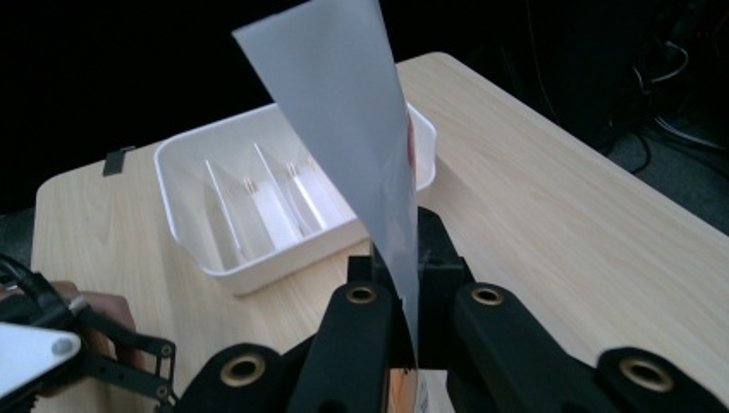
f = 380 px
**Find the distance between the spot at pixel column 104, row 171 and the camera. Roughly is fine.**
about 46 centimeters

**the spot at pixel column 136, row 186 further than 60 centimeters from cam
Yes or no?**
no

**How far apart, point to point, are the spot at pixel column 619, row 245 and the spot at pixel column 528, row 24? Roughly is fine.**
about 119 centimeters

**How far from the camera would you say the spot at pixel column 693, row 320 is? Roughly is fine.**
about 30 centimeters

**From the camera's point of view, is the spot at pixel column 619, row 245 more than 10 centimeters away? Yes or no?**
yes

